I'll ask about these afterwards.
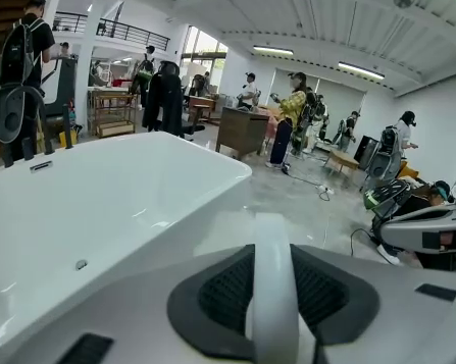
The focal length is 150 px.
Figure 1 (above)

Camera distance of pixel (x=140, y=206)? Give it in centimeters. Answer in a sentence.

The z-distance from the camera to pixel (x=140, y=206) is 91 centimeters.

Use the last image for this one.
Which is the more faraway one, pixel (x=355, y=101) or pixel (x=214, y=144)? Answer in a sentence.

For pixel (x=355, y=101) versus pixel (x=214, y=144), the deeper object is pixel (x=355, y=101).

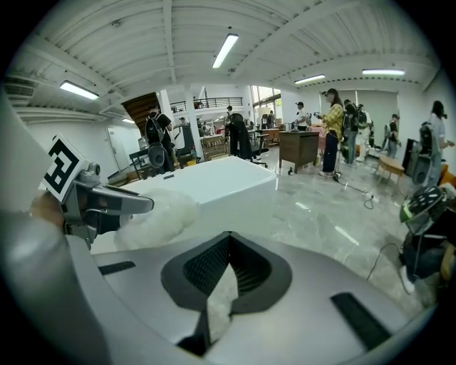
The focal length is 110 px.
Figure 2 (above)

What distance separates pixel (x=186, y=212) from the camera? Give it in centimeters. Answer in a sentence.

By my estimate, pixel (x=186, y=212) is 19 centimeters from the camera.

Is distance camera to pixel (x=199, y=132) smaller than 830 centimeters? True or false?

true

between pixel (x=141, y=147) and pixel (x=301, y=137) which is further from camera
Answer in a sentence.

Looking at pixel (x=141, y=147) and pixel (x=301, y=137), the one further back is pixel (x=141, y=147).

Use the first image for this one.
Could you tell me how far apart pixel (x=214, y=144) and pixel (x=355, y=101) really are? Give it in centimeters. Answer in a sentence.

The distance separating pixel (x=214, y=144) and pixel (x=355, y=101) is roughly 448 centimeters.

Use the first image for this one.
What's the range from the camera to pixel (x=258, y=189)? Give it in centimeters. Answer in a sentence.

By my estimate, pixel (x=258, y=189) is 165 centimeters from the camera.

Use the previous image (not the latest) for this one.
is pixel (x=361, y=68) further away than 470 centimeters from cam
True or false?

false

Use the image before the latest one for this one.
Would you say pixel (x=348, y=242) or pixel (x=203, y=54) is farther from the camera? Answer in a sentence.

Between pixel (x=203, y=54) and pixel (x=348, y=242), the one that lies farther from the camera is pixel (x=203, y=54).

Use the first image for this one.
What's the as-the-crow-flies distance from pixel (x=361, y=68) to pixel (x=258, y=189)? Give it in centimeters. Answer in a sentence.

Taking depth into account, pixel (x=361, y=68) and pixel (x=258, y=189) are 354 centimeters apart.

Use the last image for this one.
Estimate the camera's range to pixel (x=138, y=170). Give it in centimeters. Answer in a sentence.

The range from the camera to pixel (x=138, y=170) is 262 centimeters.

